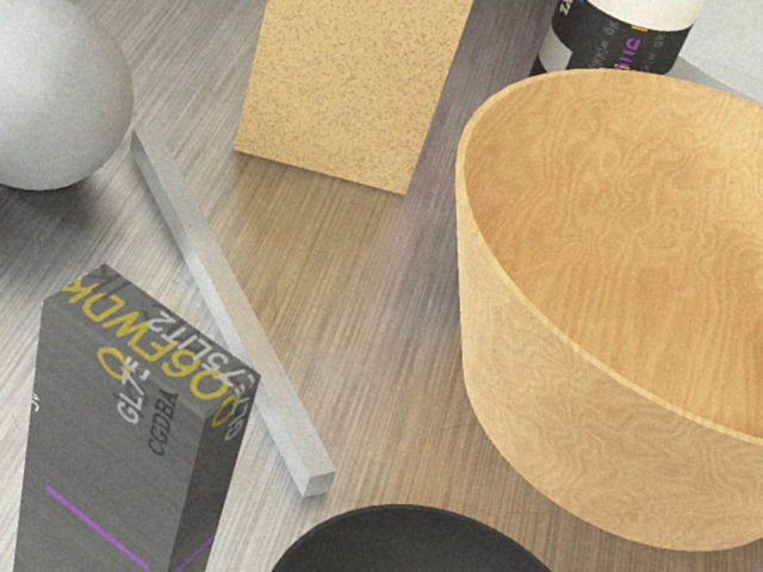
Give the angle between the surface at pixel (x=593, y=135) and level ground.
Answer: 71 degrees
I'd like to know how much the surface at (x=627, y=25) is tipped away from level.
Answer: 89 degrees
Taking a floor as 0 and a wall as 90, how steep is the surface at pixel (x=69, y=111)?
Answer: 63 degrees
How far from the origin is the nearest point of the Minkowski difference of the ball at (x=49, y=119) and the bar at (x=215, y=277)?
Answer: 1.4 cm
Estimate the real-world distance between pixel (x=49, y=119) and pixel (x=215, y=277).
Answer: 7.5 cm
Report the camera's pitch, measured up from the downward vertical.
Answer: 50 degrees
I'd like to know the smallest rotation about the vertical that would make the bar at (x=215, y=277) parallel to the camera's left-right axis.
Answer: 64 degrees
